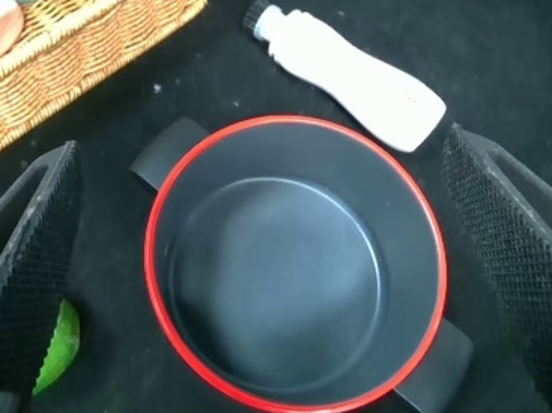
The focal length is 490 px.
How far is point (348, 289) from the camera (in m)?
0.29
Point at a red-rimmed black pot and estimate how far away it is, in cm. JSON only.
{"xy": [295, 262], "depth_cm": 29.9}
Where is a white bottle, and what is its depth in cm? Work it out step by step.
Location: (385, 96)
Edges: (255, 3), (430, 133)
Size in pixels = √((430 - 255)² + (133 - 3)²) = 218 px
Actual size ≈ 15.0 cm
Depth = focal length · actual size / size in pixels = 490 · 15.0 / 218 = 33.7 cm
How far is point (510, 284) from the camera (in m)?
0.10
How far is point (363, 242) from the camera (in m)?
0.30
